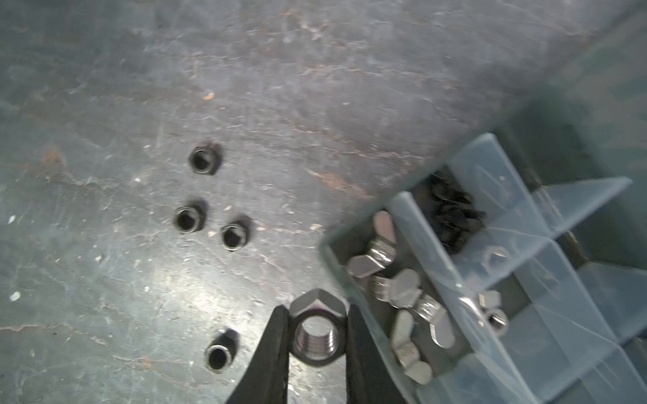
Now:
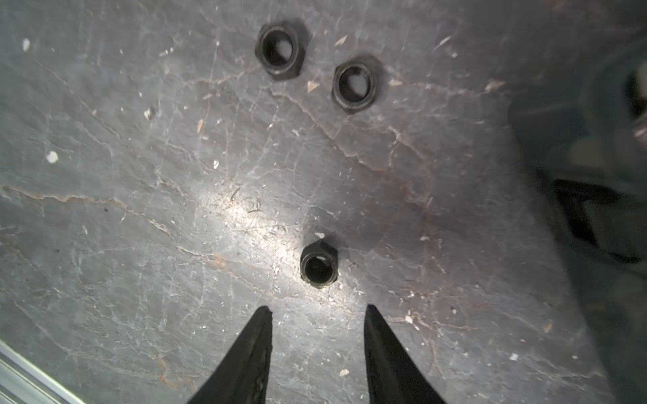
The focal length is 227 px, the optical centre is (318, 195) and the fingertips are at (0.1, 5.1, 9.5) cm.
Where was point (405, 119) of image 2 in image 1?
[269, 249]
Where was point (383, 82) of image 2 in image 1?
[253, 229]
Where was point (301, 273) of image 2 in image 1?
[206, 364]
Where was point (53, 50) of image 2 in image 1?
[32, 222]
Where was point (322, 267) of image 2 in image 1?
[221, 355]
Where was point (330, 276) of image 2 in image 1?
[225, 362]
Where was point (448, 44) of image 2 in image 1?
[287, 207]
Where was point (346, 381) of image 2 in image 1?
out of view
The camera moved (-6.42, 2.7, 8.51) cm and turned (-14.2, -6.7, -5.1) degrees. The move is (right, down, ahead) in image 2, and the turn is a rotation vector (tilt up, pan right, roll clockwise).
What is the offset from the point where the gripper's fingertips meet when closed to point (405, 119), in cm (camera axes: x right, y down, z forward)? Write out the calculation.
In image 1: (269, 249)
Lens distortion: small
Without the rotation = (269, 249) rotated by (14.2, 6.7, 5.1) degrees = (295, 188)
Shift in x = 295 - 405 = -110 px
Pixels from centre = 295 - 318 = -23 px
Depth = (focal length · move right - pixels from centre · move ahead) / shift = (227 · (-6.42) - (-23) · 8.51) / (-110) = (-1457.34 - (-195.73)) / (-110) = -1261.61 / (-110) = 11.5 cm
Right of the camera ≈ 4.4 cm
Down from the camera ≈ -3.6 cm
Offset = (right, down, depth) - fingertips = (4.4, -3.6, 11.5) - (0.1, 5.1, 9.5) = (4.3, -8.7, 2.0) cm
Would closing now pinch that exact spot? no
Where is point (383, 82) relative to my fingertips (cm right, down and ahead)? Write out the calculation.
In image 1: (253, 229)
Lens distortion: small
Without the rotation = (253, 229) rotated by (14.2, 6.7, 5.1) degrees = (281, 168)
Shift in x = 281 - 383 = -102 px
Pixels from centre = 281 - 318 = -37 px
Depth = (focal length · move right - pixels from centre · move ahead) / shift = (227 · (-6.42) - (-37) · 8.51) / (-102) = (-1457.34 - (-314.87)) / (-102) = -1142.47 / (-102) = 11.2 cm
Right of the camera ≈ 3.2 cm
Down from the camera ≈ -5.2 cm
Offset = (right, down, depth) - fingertips = (3.2, -5.2, 11.2) - (0.1, 5.1, 9.5) = (3.1, -10.3, 1.7) cm
Would closing now pinch that exact spot? no
